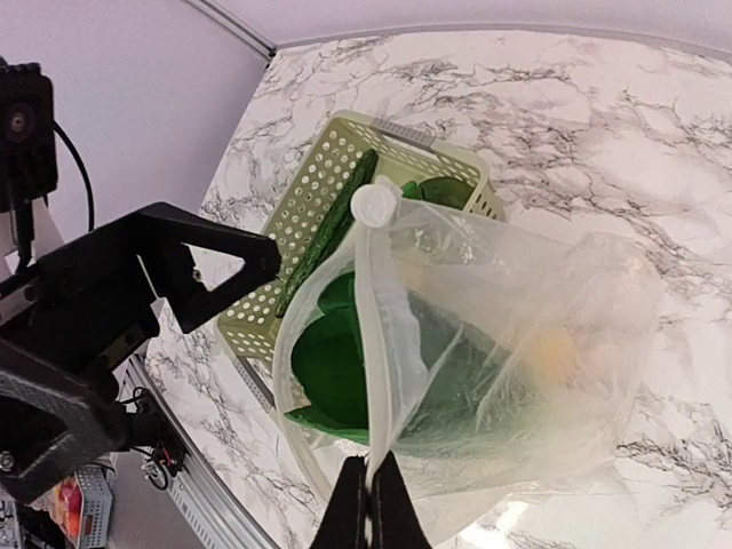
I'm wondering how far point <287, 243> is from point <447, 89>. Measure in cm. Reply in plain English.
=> distance from point <447, 89> to point <287, 243> is roughly 26.5 centimetres
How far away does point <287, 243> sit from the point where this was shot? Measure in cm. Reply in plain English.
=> Point <287, 243> lies at roughly 45.8 centimetres from the camera.
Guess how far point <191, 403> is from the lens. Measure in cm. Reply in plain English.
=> The depth of point <191, 403> is 58.3 centimetres.
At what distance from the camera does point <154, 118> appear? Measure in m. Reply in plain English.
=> The camera sees point <154, 118> at a depth of 0.658 metres.
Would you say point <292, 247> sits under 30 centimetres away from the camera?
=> no
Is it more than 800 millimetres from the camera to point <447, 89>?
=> no
